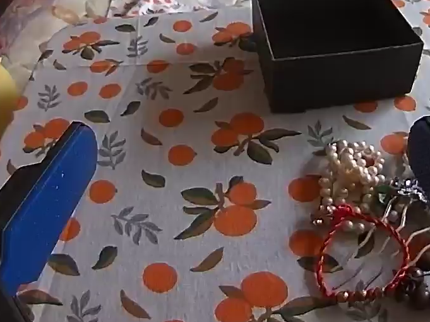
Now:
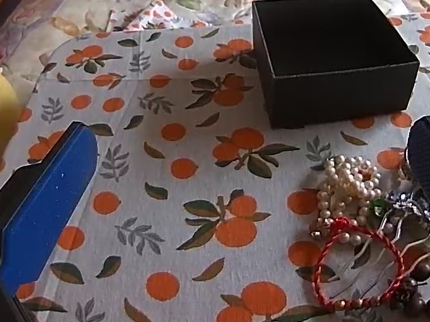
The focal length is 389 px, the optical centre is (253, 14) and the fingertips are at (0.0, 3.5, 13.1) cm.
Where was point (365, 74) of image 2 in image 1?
[367, 56]
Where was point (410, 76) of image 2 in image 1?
[414, 58]
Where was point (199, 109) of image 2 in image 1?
[198, 94]
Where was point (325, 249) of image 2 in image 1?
[328, 238]
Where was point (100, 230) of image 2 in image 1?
[96, 220]
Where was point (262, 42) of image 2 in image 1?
[261, 25]
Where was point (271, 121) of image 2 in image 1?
[271, 105]
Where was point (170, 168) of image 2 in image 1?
[168, 155]
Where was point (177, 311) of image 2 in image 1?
[174, 303]
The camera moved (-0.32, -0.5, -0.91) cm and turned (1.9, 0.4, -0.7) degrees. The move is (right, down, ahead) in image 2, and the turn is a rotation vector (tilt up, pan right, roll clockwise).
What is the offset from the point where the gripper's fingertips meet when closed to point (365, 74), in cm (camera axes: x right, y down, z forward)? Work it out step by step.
In image 1: (367, 56)
Lens distortion: small
Without the rotation = (367, 56) rotated by (-1.9, -0.4, 0.7) degrees = (364, 70)
Disparity in y = 70 - 74 = -4 px, too small to triangulate
Depth by eye ≈ 29.9 cm
Right of the camera ≈ 9.0 cm
Down from the camera ≈ 4.8 cm
Offset = (right, down, depth) - fingertips = (9.0, 4.8, 29.9) - (0.0, 3.5, 13.1) = (9.0, 1.3, 16.8) cm
Is that point where the fingertips would close? no
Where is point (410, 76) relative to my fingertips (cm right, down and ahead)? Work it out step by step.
In image 1: (414, 58)
Lens distortion: too large to triangulate
Depth by eye ≈ 30.9 cm
Right of the camera ≈ 13.4 cm
Down from the camera ≈ 5.3 cm
Offset = (right, down, depth) - fingertips = (13.4, 5.3, 30.9) - (0.0, 3.5, 13.1) = (13.4, 1.8, 17.8) cm
Is that point where the fingertips would close? no
